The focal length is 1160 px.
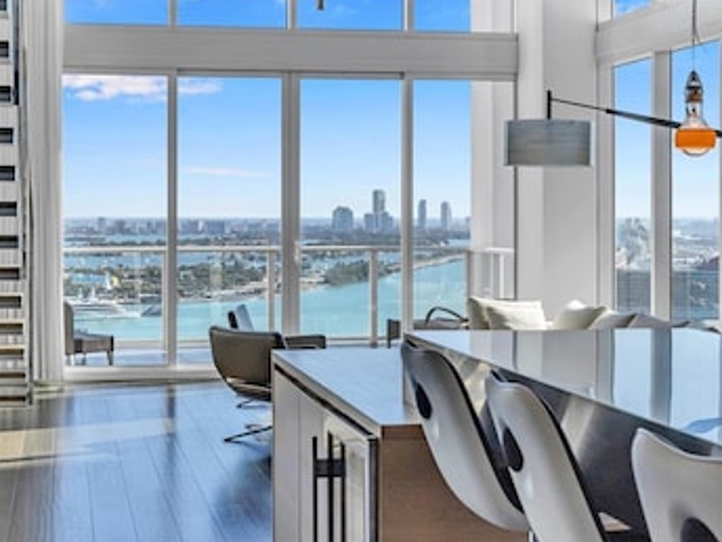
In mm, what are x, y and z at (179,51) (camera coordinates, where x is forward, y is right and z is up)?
(10370, -1648, 1996)

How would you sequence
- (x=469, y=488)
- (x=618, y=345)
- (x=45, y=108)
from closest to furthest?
1. (x=469, y=488)
2. (x=618, y=345)
3. (x=45, y=108)

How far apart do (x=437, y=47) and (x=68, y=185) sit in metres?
3.74

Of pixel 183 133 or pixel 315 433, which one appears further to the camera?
pixel 183 133

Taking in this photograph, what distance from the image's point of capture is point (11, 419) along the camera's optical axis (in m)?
8.29

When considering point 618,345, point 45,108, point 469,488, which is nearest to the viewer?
point 469,488

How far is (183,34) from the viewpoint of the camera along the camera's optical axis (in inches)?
409

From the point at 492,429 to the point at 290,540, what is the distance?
1.30m

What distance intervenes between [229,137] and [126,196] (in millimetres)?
1101

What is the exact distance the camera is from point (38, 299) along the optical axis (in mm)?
9848

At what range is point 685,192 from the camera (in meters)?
9.56

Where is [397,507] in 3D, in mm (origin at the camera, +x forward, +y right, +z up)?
(3305, 100, -663)

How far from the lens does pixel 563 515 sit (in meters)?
2.26

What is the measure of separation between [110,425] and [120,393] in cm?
144

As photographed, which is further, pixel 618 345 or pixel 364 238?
pixel 364 238

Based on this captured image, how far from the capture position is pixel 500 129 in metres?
11.4

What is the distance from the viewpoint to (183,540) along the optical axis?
5283mm

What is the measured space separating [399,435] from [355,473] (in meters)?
0.24

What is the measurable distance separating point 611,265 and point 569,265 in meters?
0.37

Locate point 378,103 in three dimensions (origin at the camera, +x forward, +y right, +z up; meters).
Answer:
(11.01, 0.17, 1.59)

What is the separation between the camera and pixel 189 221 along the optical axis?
10502mm

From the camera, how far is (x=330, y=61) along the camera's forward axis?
35.5ft

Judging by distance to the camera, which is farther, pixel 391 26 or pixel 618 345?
pixel 391 26
